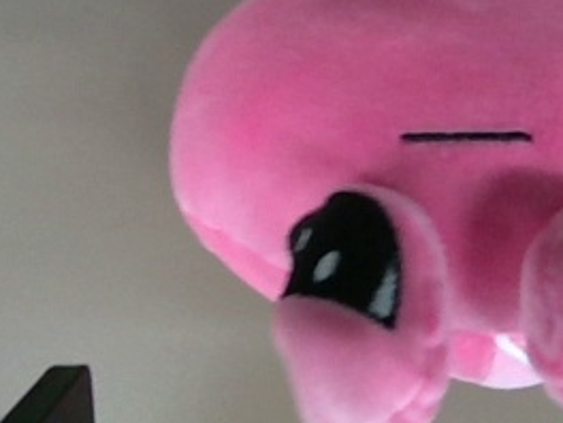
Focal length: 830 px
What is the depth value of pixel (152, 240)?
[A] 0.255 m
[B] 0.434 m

B

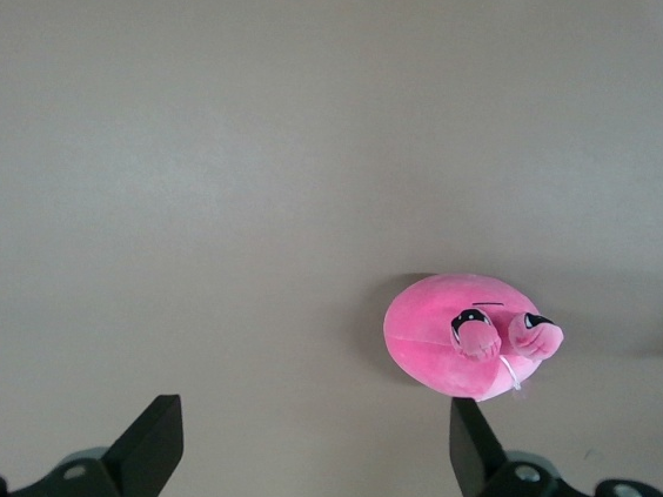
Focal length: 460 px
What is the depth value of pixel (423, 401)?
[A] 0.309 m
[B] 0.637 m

B

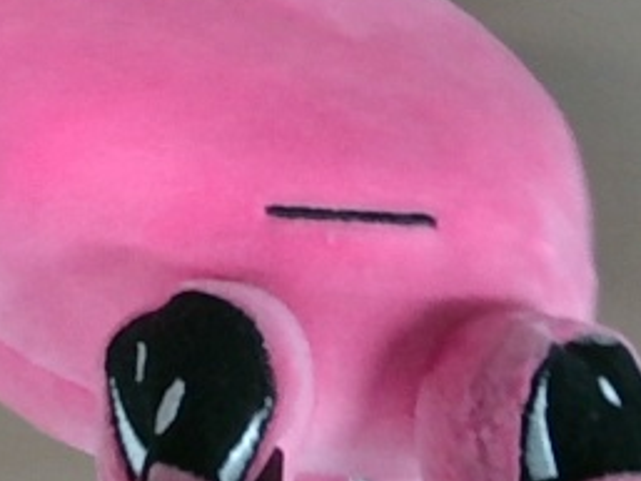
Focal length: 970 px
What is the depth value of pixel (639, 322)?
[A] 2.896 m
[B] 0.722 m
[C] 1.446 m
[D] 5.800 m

B

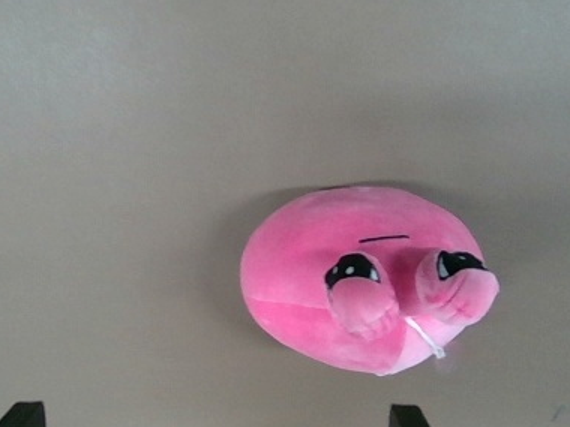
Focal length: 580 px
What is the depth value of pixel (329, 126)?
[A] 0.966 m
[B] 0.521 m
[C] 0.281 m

B

